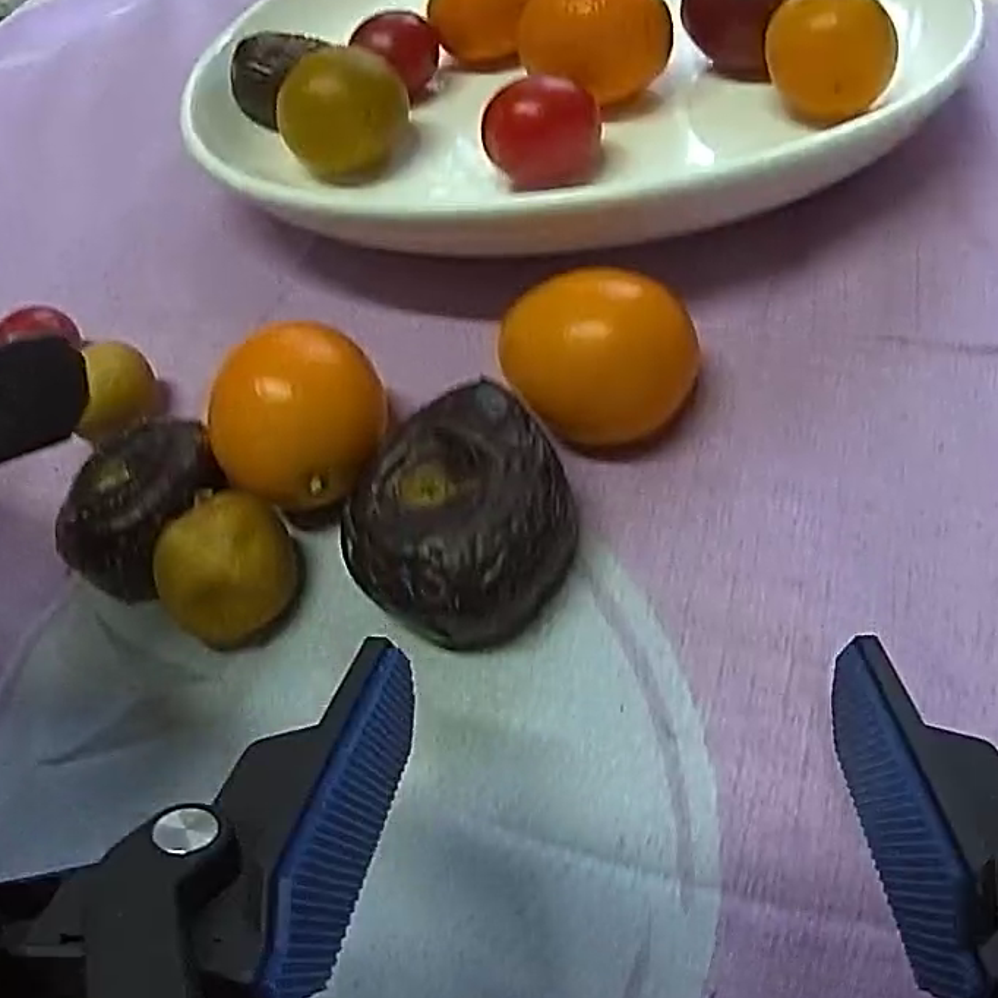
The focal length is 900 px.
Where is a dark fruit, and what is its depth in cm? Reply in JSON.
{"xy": [461, 524], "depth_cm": 15.0}
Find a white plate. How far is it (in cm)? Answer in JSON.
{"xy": [665, 180], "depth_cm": 17.9}
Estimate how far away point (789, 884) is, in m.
0.125
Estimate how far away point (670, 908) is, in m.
0.125
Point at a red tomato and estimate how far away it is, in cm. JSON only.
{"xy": [543, 128], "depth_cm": 21.6}
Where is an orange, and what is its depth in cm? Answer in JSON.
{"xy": [600, 351], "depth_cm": 16.9}
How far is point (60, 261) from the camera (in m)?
0.260
